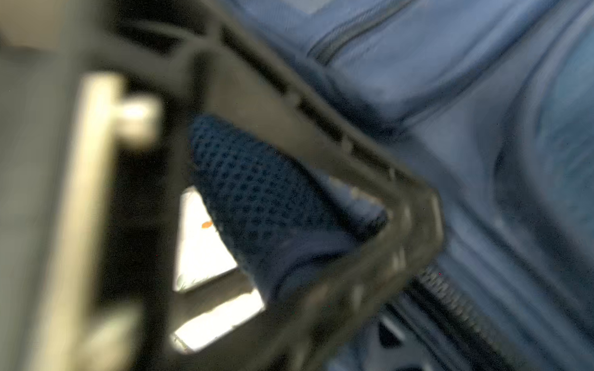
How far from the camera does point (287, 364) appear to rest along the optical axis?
4.9 cm

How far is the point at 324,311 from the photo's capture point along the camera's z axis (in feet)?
0.182

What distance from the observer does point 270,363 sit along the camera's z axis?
0.046m

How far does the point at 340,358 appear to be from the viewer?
0.313ft
